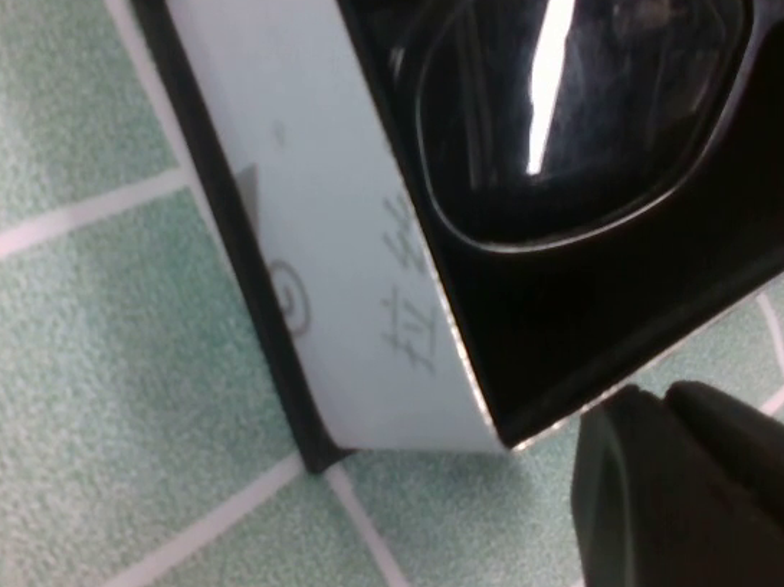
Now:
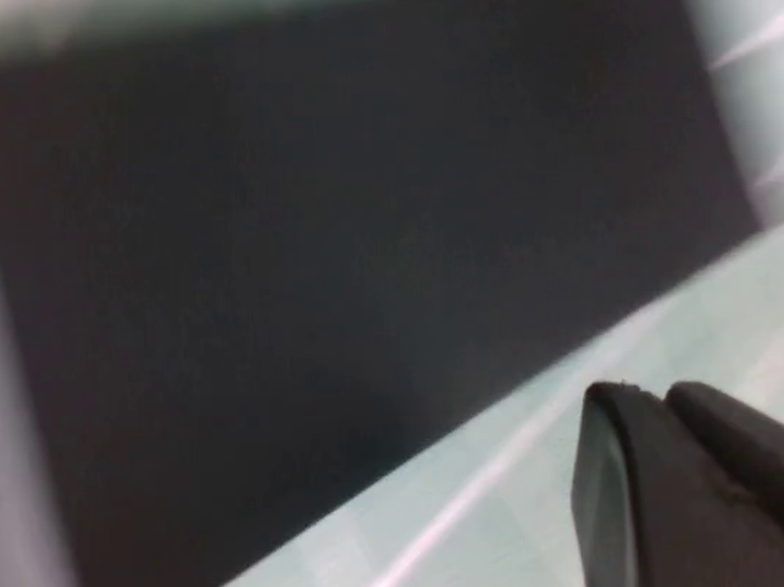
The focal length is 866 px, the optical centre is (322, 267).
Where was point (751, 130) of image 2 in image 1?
out of view
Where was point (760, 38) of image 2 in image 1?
out of view
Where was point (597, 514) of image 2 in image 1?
on the gripper
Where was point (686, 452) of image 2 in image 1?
on the gripper
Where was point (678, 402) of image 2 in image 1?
on the gripper
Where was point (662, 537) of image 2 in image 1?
on the gripper
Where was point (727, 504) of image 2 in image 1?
on the gripper
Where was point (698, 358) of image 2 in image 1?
out of view
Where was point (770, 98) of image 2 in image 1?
out of view
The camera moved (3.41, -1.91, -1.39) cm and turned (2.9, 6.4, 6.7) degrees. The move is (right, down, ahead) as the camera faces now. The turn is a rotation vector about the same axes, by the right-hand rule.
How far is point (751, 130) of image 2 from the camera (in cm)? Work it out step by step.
In image 1: out of view, so can't triangulate
Depth ≈ 27.6 cm
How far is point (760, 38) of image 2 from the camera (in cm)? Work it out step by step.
In image 1: out of view, so can't triangulate
Depth ≈ 29.2 cm
